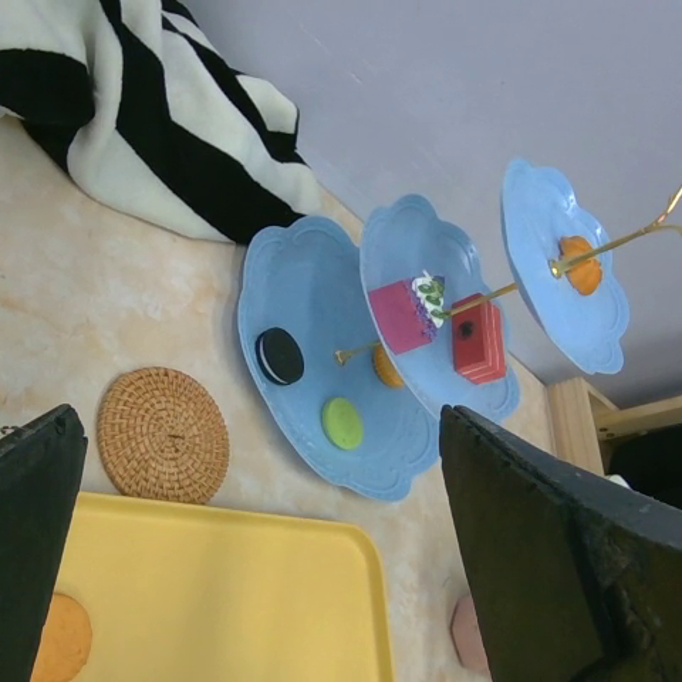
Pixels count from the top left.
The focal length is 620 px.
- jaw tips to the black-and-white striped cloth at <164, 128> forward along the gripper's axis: 311 mm
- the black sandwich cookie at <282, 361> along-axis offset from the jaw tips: 219 mm
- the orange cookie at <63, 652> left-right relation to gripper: left
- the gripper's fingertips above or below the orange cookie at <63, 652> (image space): above
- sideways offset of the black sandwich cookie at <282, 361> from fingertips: right 17 mm
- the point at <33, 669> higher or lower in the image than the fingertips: lower
